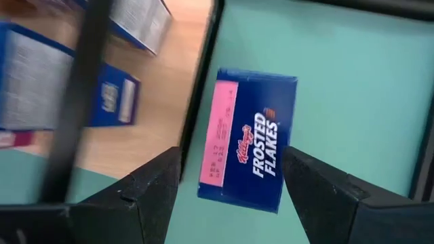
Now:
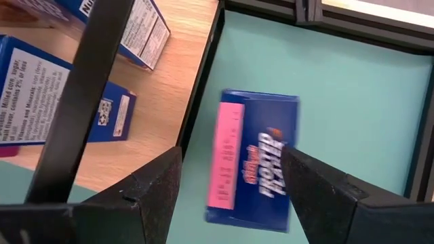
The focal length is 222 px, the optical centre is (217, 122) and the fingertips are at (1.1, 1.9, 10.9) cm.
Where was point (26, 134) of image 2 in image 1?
[38, 120]
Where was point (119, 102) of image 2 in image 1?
[123, 88]
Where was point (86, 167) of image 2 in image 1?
[98, 153]
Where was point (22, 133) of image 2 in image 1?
[33, 119]
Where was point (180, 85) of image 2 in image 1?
[183, 68]
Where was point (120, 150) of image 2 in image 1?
[129, 135]
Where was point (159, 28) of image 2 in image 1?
[159, 11]
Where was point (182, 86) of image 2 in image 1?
[185, 69]
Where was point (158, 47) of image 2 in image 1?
[160, 30]
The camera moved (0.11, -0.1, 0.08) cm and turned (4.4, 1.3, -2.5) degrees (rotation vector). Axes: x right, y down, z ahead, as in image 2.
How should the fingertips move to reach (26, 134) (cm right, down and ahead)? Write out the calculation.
Match in image 1: (38, 120)
Lens distortion: small
Corrected for the turn = (38, 120) rotated by (-4.4, -1.3, 2.5) degrees = (29, 129)
Shift in y = 129 - 134 = -5 px, too small to triangulate
Estimated depth ≈ 11.3 cm
Right of the camera ≈ -9.9 cm
Down from the camera ≈ 0.6 cm
Offset = (right, down, depth) - fingertips = (-9.9, 0.6, 11.3) - (1.1, 1.9, 10.9) = (-11.0, -1.3, 0.4) cm
Between the fingers? no
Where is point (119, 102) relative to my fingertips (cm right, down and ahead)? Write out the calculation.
Match in image 1: (123, 88)
Lens distortion: small
Corrected for the turn = (123, 88) rotated by (-4.4, -1.3, 2.5) degrees = (119, 101)
Shift in y = 101 - 102 = -1 px, too small to triangulate
Estimated depth ≈ 17.5 cm
Right of the camera = (x - centre x) · depth / focal length = (119 - 217) · 17.5 / 222 = -7.7 cm
Down from the camera = (y - centre y) · depth / focal length = (102 - 122) · 17.5 / 222 = -1.6 cm
Offset = (right, down, depth) - fingertips = (-7.7, -1.6, 17.5) - (1.1, 1.9, 10.9) = (-8.8, -3.5, 6.6) cm
Between the fingers? no
